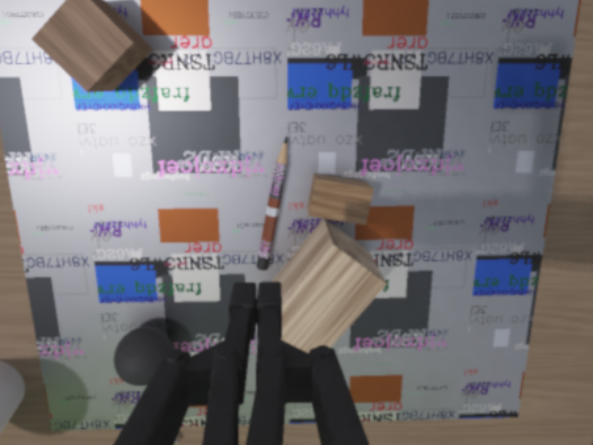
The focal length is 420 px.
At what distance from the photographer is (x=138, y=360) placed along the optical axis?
1.019 feet

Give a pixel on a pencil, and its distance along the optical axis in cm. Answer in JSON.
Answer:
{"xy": [273, 209], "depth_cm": 31.2}

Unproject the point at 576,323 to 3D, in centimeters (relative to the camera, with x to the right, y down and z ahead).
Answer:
(23.8, 8.5, 36.4)

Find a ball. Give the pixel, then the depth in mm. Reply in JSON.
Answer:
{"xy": [141, 355], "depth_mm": 312}

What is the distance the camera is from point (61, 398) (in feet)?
1.200

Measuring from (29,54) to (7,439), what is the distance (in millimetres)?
324

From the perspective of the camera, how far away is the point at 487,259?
34.1 centimetres

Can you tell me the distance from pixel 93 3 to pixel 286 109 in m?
0.135

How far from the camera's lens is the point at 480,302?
353mm

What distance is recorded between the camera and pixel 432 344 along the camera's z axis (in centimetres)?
36.4

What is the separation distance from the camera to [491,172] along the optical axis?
319mm

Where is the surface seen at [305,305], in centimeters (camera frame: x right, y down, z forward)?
(0.6, 5.4, 28.4)

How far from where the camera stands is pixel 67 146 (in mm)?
300

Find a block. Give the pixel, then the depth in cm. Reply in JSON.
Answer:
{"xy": [326, 288], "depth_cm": 28.1}

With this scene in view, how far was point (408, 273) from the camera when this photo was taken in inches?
13.49

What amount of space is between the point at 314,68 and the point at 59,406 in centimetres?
34.8
